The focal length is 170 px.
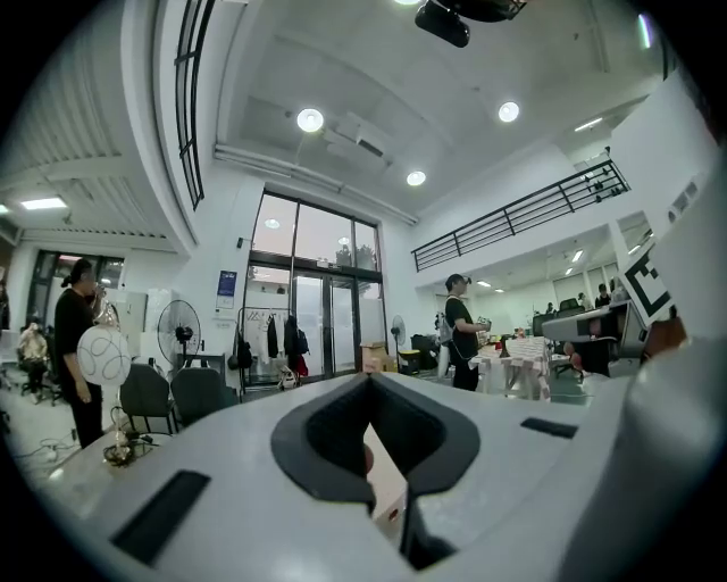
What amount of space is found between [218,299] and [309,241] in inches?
94.83

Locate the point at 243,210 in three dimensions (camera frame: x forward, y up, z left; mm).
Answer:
(2973, 1623, 2525)

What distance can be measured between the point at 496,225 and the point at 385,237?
3167mm

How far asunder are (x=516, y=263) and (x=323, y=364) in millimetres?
5164

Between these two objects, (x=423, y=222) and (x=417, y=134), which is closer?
(x=417, y=134)

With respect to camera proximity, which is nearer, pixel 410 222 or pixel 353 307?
pixel 353 307

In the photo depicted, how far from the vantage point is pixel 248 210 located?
9.957ft

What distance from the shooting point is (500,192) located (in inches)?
138.94

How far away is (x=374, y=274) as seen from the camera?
4.981m

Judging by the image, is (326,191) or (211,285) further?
(326,191)

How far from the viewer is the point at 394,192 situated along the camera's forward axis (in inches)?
208.45

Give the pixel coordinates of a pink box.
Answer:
(386, 483)

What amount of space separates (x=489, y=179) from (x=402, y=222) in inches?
125.37

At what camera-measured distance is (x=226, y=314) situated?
8.037 feet

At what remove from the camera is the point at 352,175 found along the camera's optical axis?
15.035 ft

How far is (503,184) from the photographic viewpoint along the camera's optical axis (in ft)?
11.315

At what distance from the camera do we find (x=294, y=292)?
11.630 ft

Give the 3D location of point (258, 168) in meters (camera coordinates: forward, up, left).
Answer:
(2.994, 2.660, 2.357)
